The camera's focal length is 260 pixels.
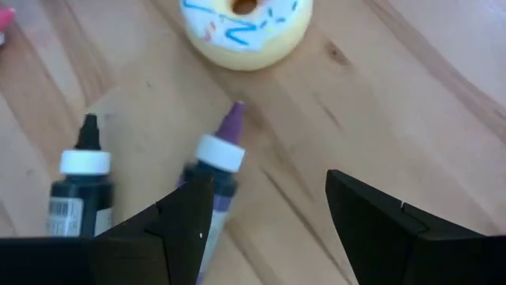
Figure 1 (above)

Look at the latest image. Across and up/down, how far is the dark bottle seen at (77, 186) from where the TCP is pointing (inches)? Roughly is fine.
left by 4, down by 1

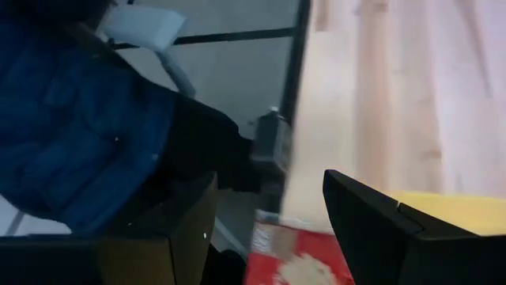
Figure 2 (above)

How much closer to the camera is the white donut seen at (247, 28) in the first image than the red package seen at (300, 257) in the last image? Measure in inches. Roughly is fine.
3

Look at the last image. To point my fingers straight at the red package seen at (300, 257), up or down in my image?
down

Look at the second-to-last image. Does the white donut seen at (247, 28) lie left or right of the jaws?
left

